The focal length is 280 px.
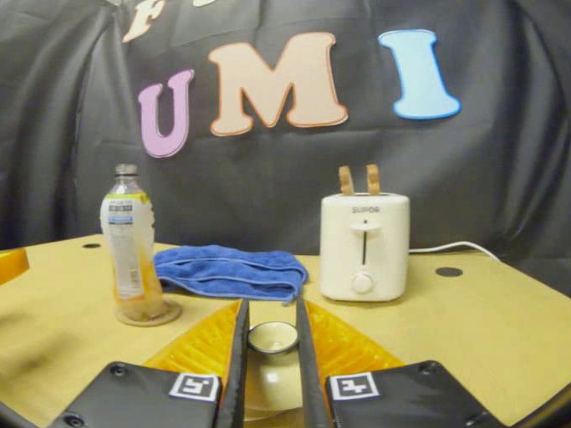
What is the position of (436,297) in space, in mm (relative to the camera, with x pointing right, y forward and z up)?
(256, 386, -165)

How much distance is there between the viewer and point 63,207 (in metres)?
0.871

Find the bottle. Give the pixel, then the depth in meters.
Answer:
(130, 245), 0.282 meters

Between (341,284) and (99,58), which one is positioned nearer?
(341,284)

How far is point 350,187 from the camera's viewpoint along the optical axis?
0.487 m

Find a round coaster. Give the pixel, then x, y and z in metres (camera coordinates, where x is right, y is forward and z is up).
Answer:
(169,313), at (-0.160, 0.328, -0.162)

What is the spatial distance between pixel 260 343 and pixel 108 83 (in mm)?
1213

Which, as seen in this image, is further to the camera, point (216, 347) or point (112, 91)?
point (112, 91)

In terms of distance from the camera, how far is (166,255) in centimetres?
49.3

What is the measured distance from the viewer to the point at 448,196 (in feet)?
1.942

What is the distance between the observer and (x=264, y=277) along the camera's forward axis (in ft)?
1.501

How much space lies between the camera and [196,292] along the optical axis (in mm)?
404

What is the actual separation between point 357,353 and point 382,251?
0.316 metres

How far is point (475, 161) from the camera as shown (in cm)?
54.8

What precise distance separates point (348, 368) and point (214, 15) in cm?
109.7

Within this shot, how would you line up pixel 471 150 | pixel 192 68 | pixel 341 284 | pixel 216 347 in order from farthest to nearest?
pixel 192 68, pixel 471 150, pixel 341 284, pixel 216 347

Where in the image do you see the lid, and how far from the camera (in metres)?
(270, 379), 0.098 metres

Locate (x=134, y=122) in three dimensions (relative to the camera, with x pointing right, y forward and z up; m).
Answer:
(-0.549, 0.807, 0.366)

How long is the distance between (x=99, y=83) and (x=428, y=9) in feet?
4.331

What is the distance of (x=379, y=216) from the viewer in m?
0.381
